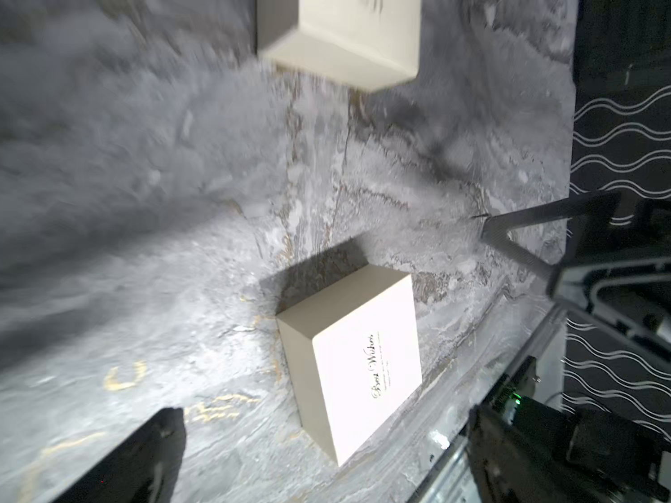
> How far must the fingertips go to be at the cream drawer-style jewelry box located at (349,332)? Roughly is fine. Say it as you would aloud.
Seven centimetres.
